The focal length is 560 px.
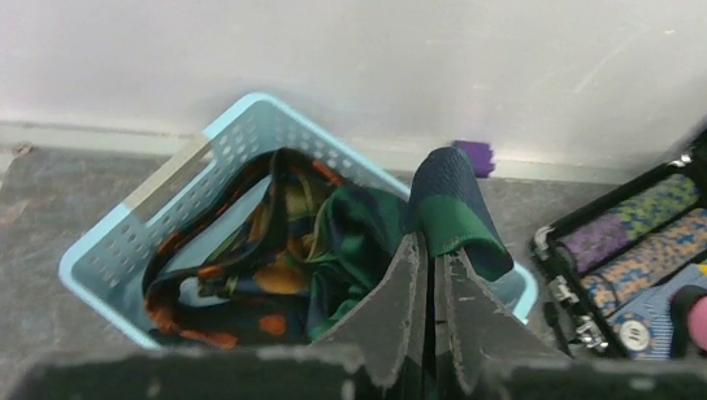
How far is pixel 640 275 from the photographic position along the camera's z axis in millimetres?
490

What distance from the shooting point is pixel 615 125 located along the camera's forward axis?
542 mm

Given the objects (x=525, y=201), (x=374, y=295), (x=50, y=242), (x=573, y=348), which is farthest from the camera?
(x=525, y=201)

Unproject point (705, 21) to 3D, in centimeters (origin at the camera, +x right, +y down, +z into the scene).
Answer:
(28.2, -14.4, 40.9)

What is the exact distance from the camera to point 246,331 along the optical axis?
43.0 cm

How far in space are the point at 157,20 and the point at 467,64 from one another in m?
0.245

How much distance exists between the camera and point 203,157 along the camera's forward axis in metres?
0.476

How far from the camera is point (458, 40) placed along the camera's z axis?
0.445 meters

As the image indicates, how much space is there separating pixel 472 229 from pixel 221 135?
1.228ft

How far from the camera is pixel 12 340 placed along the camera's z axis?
18.78 inches

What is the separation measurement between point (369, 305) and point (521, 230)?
18.99 inches

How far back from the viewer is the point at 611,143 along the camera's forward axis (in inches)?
22.51

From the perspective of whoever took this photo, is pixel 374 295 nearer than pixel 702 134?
Yes

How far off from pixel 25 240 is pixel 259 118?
217 mm

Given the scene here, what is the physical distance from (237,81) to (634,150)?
0.422m

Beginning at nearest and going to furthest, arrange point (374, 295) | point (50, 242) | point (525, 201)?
1. point (374, 295)
2. point (50, 242)
3. point (525, 201)

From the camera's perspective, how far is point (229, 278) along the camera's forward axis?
0.461 metres

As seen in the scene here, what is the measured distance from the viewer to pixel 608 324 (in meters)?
0.469

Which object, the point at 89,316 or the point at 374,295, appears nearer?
the point at 374,295

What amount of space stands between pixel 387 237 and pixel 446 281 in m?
0.353

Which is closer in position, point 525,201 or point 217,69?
point 217,69

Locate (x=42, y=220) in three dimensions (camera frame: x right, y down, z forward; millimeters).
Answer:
(-260, 16, 520)

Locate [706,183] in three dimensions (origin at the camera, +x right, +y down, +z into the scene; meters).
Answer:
(0.367, -0.016, 0.537)
